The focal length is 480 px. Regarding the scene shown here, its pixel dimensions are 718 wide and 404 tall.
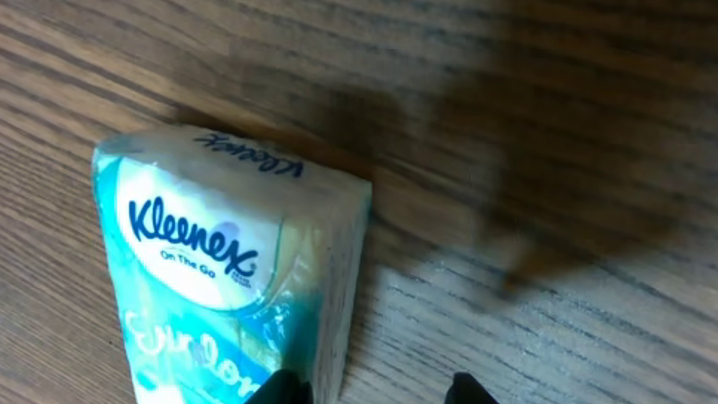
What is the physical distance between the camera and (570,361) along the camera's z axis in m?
0.100

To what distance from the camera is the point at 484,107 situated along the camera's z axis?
86mm

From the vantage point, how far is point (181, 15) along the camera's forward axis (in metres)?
0.103

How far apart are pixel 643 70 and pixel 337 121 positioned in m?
0.055

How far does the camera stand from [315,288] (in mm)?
89

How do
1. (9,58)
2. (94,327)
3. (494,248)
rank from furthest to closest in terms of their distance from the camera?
(94,327), (9,58), (494,248)

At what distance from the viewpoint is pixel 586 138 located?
0.082 m

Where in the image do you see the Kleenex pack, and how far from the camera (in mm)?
(230, 291), 90 mm

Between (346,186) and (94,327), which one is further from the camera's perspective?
(94,327)

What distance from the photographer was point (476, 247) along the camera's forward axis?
98mm

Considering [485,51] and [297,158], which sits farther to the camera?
[297,158]

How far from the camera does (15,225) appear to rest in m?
0.160

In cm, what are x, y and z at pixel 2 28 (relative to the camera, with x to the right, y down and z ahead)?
(-8.9, -4.3, 12.5)

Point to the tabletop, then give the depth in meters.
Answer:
[610, 254], 0.088 meters

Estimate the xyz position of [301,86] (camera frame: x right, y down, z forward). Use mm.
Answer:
(-11, -23, 99)

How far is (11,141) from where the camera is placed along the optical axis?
143 mm

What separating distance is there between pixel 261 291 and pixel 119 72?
6.7cm

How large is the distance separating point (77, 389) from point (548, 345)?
18.6 centimetres

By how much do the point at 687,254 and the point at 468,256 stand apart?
39 mm
